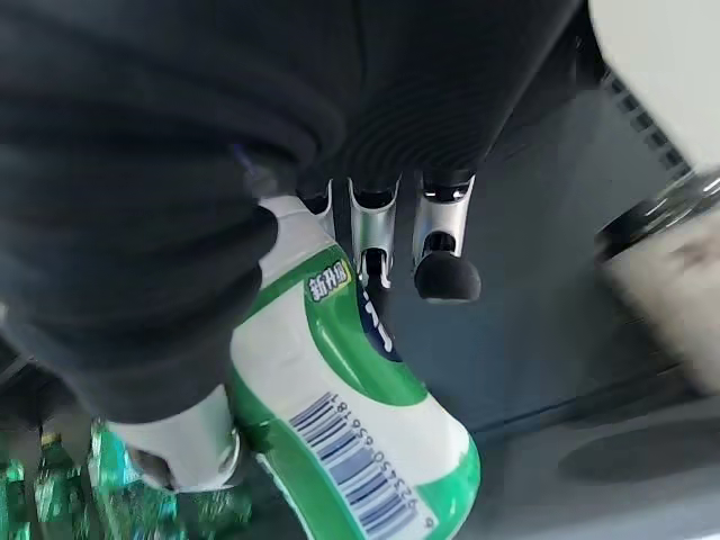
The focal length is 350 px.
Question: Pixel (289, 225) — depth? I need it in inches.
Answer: 3.5 inches.

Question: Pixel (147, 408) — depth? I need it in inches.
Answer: 2.7 inches.

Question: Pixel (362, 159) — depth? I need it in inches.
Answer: 2.9 inches.

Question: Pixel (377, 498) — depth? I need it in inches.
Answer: 3.4 inches.

